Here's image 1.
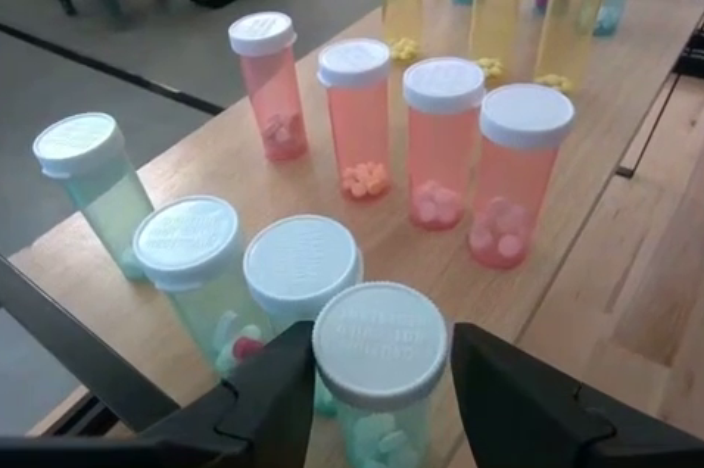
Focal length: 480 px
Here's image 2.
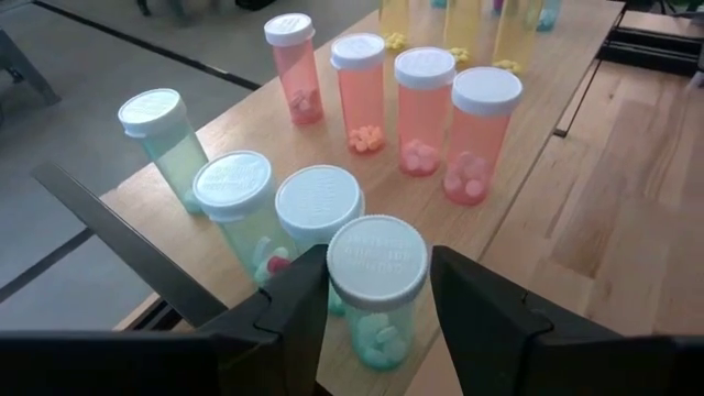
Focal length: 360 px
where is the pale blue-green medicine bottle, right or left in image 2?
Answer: Left
